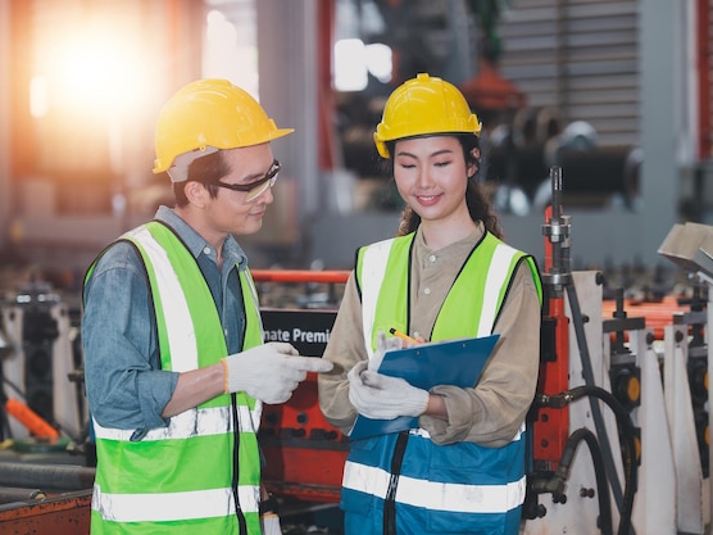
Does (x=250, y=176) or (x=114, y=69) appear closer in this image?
(x=250, y=176)

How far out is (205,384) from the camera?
7.45 feet

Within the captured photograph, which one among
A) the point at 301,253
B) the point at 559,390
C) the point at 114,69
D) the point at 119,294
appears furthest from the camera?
the point at 114,69

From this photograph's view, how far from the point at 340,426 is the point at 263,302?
309cm

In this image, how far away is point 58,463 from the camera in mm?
4257

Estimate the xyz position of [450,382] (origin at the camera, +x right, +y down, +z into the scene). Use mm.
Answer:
(191, 233, 2331)

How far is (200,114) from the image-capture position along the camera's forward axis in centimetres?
247

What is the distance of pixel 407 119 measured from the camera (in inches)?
100.0

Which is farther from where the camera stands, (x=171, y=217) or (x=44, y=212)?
(x=44, y=212)

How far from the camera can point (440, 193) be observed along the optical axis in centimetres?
250

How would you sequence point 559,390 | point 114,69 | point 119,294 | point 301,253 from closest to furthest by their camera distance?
point 119,294 → point 559,390 → point 301,253 → point 114,69

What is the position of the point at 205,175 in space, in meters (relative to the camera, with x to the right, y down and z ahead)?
(-0.32, -0.20, 2.45)

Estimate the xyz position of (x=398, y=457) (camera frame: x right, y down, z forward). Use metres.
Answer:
(0.09, 0.40, 2.43)

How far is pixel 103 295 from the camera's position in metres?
2.27

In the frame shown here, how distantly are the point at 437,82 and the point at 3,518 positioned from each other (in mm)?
1590

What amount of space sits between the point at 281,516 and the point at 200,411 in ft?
7.97

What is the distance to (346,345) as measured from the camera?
8.34 ft

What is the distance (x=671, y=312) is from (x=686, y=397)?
0.61m

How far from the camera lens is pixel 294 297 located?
648cm

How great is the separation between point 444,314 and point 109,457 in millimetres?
748

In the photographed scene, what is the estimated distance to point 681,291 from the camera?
6.63 meters

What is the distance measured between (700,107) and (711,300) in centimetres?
881
